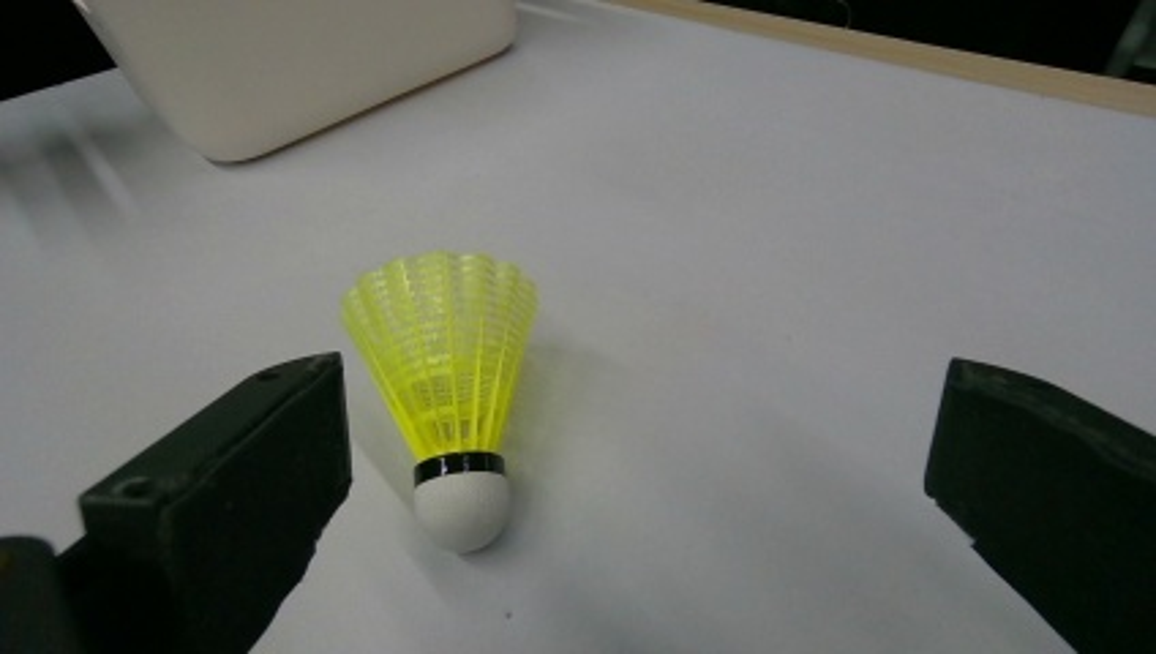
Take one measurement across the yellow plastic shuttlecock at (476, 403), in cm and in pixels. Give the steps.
Real size: about 7.4 cm
Opposite edges: (421, 256), (509, 491)
Apparent size = sqrt((509 - 421)^2 + (491 - 256)^2) = 251 px
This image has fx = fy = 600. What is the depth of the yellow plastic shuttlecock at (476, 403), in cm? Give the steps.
Depth = focal length * real size / apparent size = 600 * 7.4 / 251 = 17.7 cm
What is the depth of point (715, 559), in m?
0.160
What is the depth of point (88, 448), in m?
0.216
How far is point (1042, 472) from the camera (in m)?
0.064
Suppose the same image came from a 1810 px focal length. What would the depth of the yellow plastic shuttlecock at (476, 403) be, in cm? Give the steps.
Depth = focal length * real size / apparent size = 1810 * 7.4 / 251 = 53.4 cm
